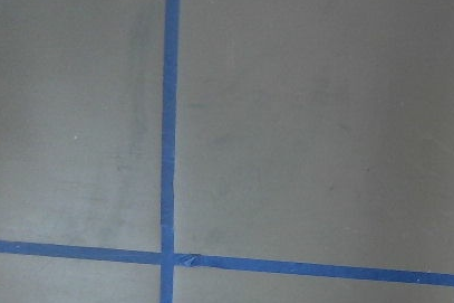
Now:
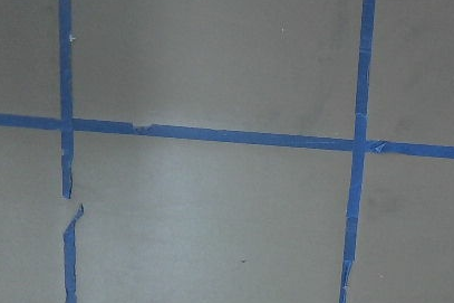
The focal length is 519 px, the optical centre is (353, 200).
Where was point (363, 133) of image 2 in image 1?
[170, 246]
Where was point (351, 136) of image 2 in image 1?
[158, 249]
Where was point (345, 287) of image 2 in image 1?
out of view
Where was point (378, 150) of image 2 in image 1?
[188, 263]
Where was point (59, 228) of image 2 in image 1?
out of view
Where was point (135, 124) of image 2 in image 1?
out of view
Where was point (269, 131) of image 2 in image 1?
[66, 243]
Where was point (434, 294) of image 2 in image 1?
out of view
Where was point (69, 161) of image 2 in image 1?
out of view
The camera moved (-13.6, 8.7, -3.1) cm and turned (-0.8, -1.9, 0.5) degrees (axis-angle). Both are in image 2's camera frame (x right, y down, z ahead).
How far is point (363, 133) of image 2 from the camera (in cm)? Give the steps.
In image 1: (170, 246)
Lens distortion: small
Corrected for the turn = (170, 246) rotated by (0.8, 1.9, -0.5) degrees = (190, 240)
Shift in x = 190 - 363 = -173 px
Pixels from centre = 190 - 353 = -163 px
Depth = (focal length * move right - pixels from centre * move ahead) / shift = (519 * (-13.6) - (-163) * (-3.1)) / (-173) = (-7058.4 - 505.3) / (-173) = -7563.7 / (-173) = 43.7 cm
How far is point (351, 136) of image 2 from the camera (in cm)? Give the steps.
In image 1: (158, 249)
Lens distortion: small
Corrected for the turn = (158, 249) rotated by (0.8, 1.9, -0.5) degrees = (178, 243)
Shift in x = 178 - 351 = -173 px
Pixels from centre = 178 - 353 = -175 px
Depth = (focal length * move right - pixels from centre * move ahead) / shift = (519 * (-13.6) - (-175) * (-3.1)) / (-173) = (-7058.4 - 542.5) / (-173) = -7600.9 / (-173) = 43.9 cm
